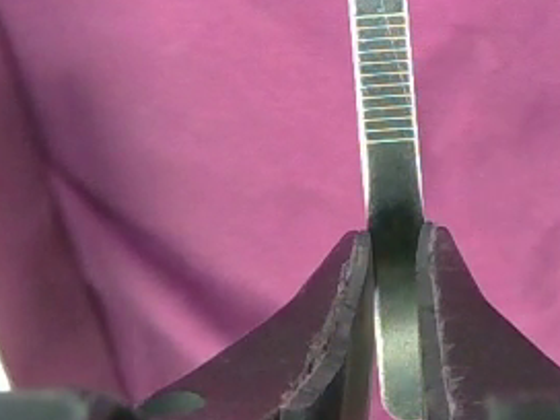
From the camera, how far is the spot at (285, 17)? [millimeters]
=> Roughly 183 mm.
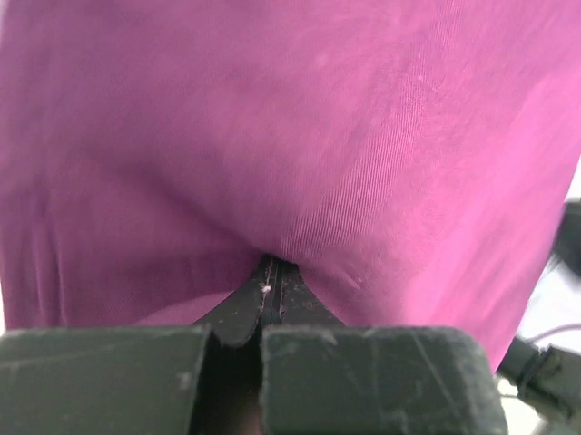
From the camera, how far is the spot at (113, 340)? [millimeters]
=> Roughly 34 mm.
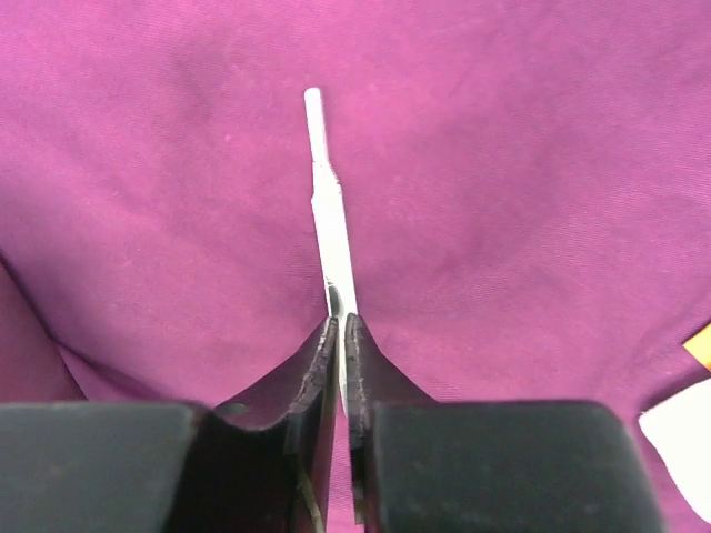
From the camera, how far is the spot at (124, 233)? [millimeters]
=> Roughly 153 mm.
